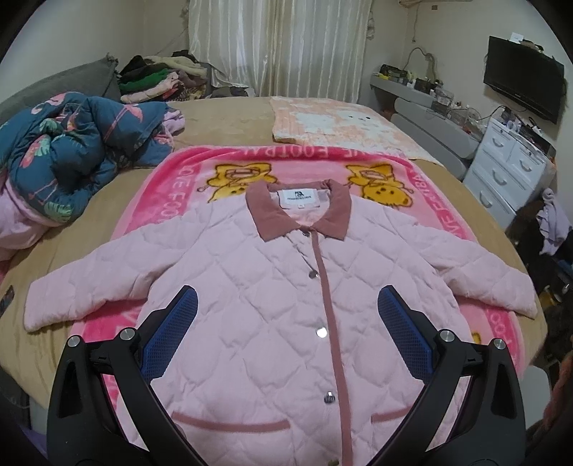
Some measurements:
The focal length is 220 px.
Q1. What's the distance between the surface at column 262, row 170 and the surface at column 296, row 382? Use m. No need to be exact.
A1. Approx. 0.55 m

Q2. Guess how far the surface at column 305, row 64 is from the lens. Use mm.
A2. Approx. 2105 mm

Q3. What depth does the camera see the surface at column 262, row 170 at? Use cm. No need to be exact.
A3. Approx. 63 cm

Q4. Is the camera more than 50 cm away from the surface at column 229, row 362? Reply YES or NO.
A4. NO

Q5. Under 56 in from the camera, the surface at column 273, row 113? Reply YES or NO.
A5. YES

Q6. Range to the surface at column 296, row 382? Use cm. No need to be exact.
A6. Approx. 22 cm

